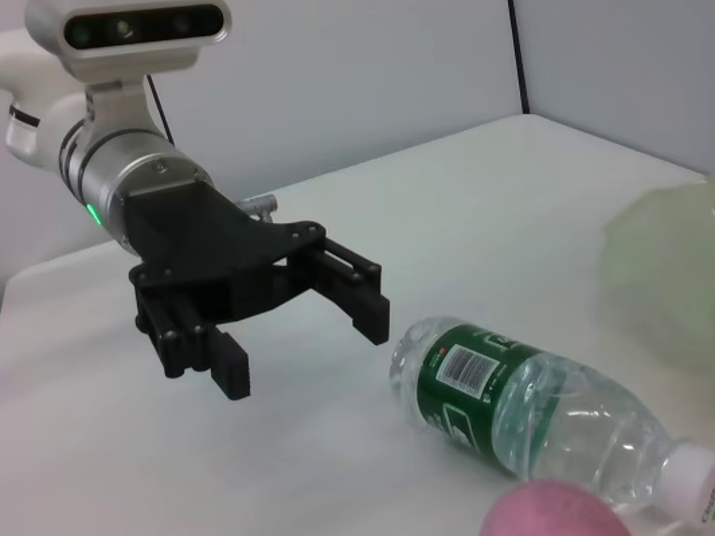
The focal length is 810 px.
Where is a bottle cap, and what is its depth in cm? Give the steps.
Pixel: (695, 480)
Edges: (679, 520), (710, 451)
Size in the image = √((710 − 679)² + (520 − 451)²) = 76 px
Physical size ≈ 3.1 cm
Depth = focal length × physical size ÷ size in the image = 810 × 3.1 ÷ 76 = 33.0 cm
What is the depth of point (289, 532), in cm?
41.4
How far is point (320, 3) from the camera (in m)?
0.876
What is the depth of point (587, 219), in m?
0.671
